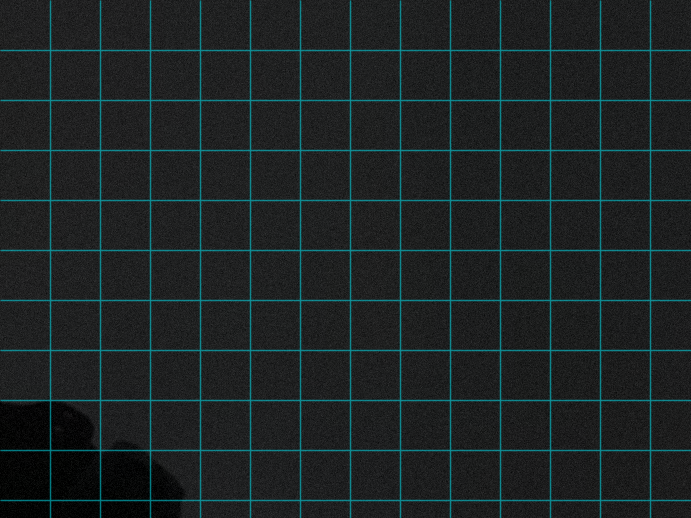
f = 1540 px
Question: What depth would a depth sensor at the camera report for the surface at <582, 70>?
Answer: 19.2 in.

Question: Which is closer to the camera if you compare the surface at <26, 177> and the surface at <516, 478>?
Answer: The surface at <516, 478>.

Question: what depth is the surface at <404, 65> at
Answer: 21.0 in.

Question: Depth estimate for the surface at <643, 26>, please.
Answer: 18.5 in.

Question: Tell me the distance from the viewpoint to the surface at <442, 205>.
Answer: 20.9 in.

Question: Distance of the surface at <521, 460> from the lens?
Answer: 20.6 in.

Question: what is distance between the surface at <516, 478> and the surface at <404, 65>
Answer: 5.7 in.

